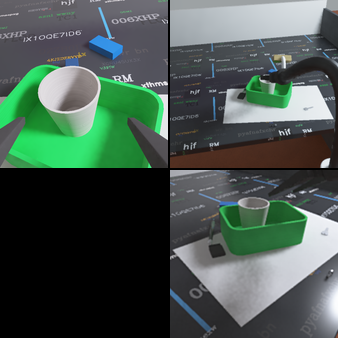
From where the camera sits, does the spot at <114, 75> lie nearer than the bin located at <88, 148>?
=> No.
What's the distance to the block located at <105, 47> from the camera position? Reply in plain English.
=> Maybe 0.408 m.
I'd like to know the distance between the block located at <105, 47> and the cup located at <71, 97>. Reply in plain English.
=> Roughly 0.165 m in a straight line.
